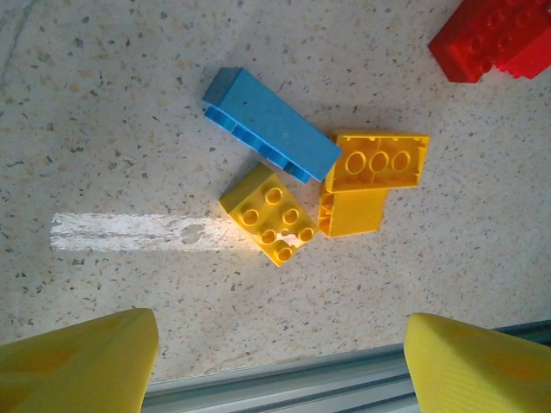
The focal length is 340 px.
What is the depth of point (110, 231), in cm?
16.6
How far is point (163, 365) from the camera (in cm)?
20.9
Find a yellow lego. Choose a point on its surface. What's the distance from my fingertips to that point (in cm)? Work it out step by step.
Where the fingertips would meet: at (280, 329), depth ≈ 9.3 cm
Yellow lego: at (269, 216), depth ≈ 17.5 cm
Ahead = object depth - fingertip depth = 17.5 - 9.3 = 8.2 cm
Right of the fingertips ≈ -0.5 cm
Down from the fingertips ≈ -2.9 cm
Total distance = √(ahead² + right² + down²) = √(8.2² + (-0.5)² + (-2.9)²) = 8.7 cm
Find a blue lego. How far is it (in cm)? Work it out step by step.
Position in the image: (271, 125)
Opposite edges: (211, 83), (331, 167)
Apparent size = √((331 - 211)² + (167 - 83)²) = 146 px
Real size ≈ 6.8 cm
Distance = focal length × real size / apparent size = 340 × 6.8 / 146 = 15.8 cm
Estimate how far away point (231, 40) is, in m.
0.15
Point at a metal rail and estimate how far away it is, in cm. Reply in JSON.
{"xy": [344, 382], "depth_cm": 29.3}
